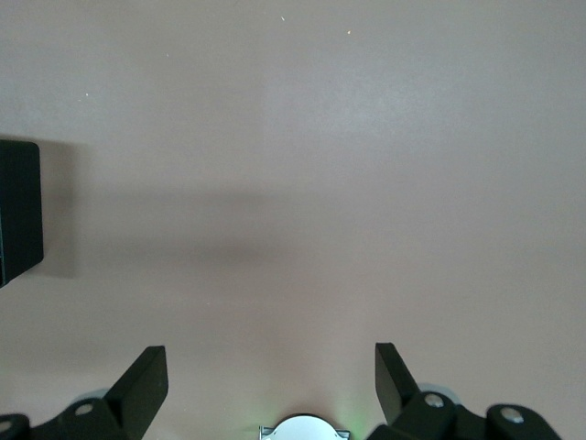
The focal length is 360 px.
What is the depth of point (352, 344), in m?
0.692
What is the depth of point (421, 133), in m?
0.598
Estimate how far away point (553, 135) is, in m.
0.591
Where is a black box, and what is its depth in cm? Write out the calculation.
Position in the image: (21, 215)
Edge pixels: (21, 142), (21, 273)
Apparent span = 273 - 142 = 131 px
Real span ≈ 22.4 cm
Distance from the camera = focal length * real span / apparent span = 360 * 22.4 / 131 = 61.6 cm
